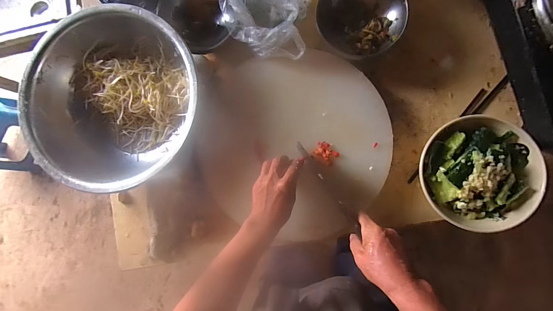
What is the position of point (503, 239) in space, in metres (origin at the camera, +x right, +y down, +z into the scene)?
(1.025, 0.382, 1.195)

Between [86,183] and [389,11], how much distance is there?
690mm

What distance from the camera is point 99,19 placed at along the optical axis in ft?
1.805

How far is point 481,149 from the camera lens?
46.3cm

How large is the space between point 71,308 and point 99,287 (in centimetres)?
23.0

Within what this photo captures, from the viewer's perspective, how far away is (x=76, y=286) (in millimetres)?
1536

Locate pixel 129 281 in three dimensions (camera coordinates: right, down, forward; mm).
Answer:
(-816, 697, 1464)

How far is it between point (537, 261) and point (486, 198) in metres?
1.167

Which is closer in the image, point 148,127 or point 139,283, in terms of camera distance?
point 148,127

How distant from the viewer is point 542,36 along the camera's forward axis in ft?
1.469

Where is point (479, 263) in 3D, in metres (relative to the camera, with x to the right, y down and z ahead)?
(0.947, 0.501, 1.230)

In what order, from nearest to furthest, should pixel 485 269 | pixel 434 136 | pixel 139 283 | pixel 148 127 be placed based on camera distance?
1. pixel 434 136
2. pixel 148 127
3. pixel 485 269
4. pixel 139 283

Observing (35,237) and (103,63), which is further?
(35,237)

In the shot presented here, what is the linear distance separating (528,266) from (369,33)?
4.510 feet

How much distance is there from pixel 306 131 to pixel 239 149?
0.146m

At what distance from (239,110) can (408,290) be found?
428 mm

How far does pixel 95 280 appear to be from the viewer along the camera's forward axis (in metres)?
1.515

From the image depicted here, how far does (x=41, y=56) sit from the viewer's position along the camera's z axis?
0.540 metres

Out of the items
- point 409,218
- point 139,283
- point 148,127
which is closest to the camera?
point 409,218

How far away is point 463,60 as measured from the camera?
1.843 ft

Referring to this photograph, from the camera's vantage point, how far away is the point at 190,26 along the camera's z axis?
0.559 meters

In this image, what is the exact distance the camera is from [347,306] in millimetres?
461
